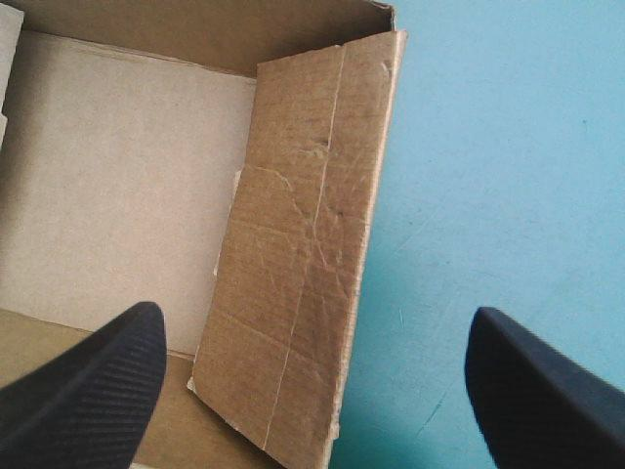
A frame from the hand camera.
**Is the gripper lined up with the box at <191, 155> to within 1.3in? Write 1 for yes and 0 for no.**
0

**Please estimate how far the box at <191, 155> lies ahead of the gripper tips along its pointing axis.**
18.6cm along the approach axis.

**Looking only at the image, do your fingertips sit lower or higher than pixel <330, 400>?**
In the image, the fingertips appear higher than pixel <330, 400>.

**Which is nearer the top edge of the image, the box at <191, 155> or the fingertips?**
The box at <191, 155> is nearer the top of the image than the fingertips.

